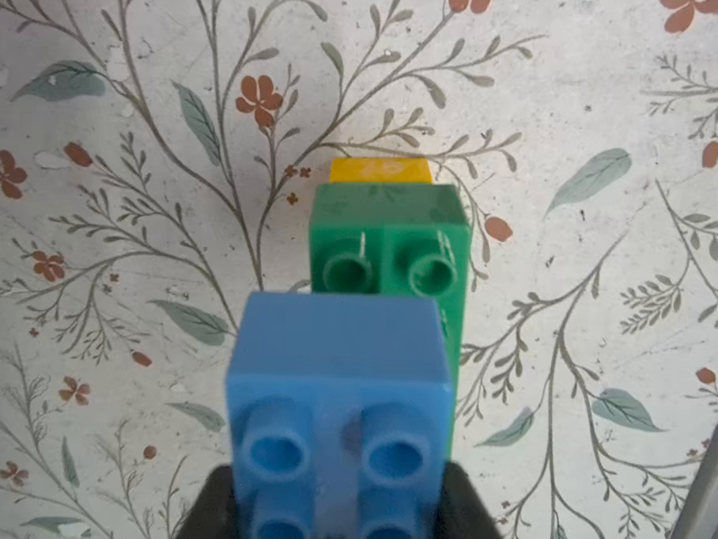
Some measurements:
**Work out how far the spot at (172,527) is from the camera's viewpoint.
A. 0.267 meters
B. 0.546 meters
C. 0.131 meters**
A

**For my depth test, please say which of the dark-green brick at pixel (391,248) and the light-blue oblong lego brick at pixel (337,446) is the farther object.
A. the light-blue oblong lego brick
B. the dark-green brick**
B

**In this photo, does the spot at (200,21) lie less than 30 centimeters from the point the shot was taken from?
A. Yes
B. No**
A

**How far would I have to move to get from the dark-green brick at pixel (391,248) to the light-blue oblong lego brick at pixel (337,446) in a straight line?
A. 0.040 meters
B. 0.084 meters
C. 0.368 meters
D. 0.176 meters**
A

